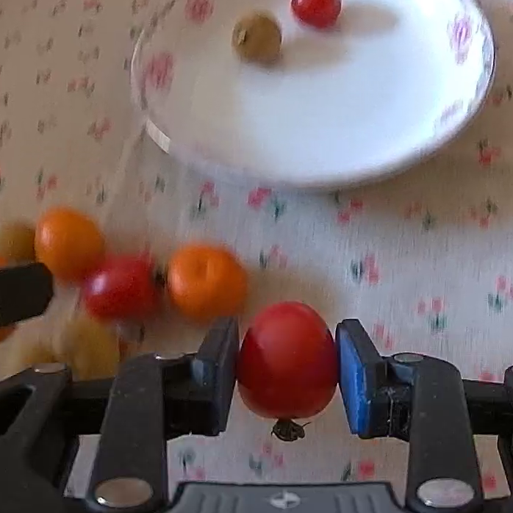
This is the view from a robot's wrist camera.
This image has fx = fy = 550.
For the small brown fruit located at x=256, y=39, the width is 1 inch.
Between the white flowered plate and the red tomato located at x=288, y=364, the greater distance from the camera belongs to the white flowered plate.
